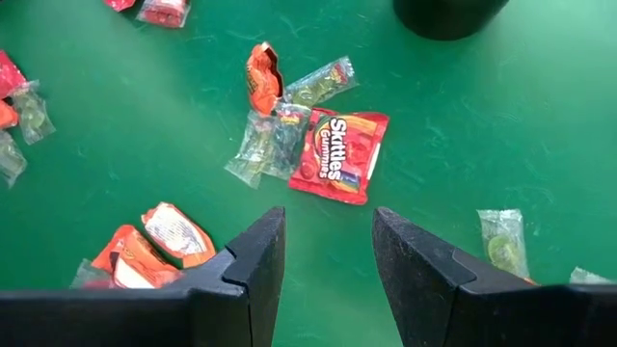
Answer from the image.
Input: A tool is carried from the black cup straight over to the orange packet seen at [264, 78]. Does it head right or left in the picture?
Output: Left
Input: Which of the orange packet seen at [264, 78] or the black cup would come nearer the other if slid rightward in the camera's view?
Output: The orange packet
